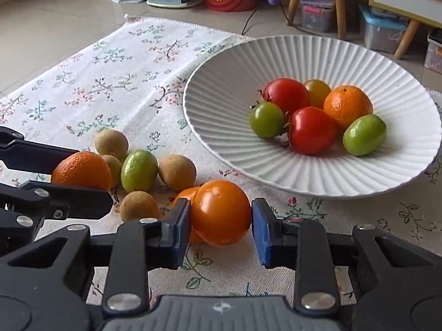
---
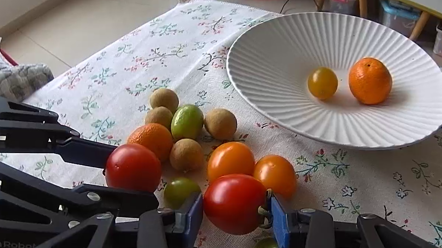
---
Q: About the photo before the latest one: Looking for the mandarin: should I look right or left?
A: right
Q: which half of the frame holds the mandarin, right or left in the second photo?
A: right
